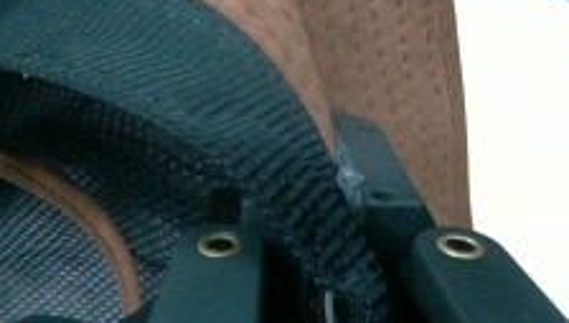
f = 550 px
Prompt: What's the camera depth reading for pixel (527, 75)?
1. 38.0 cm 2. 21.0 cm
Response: 1.

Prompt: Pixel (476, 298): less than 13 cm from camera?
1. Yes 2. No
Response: 1.

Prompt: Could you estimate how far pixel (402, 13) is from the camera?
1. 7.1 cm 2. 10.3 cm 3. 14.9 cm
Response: 3.

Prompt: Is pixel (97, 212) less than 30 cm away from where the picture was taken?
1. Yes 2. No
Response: 1.

